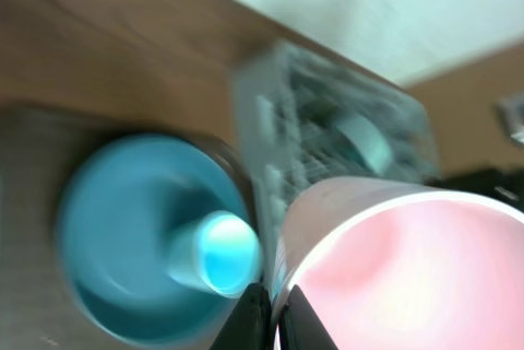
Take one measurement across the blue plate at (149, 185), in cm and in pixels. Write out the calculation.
Physical size: about 20.2 cm
Edge pixels: (127, 341), (171, 137)
Size in the image = sqrt((171 - 127)^2 + (341 - 137)^2) = 209 px
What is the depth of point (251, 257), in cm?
37.3
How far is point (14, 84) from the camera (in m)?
0.327
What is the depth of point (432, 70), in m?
0.930
